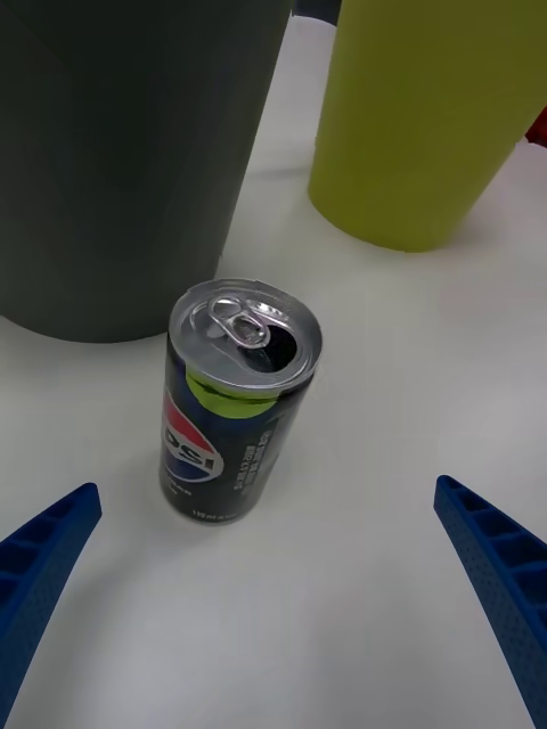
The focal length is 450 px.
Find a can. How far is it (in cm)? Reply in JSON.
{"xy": [236, 370], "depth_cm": 13.9}
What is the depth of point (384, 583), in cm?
20.9
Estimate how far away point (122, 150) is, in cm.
18.2
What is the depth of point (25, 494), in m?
0.201
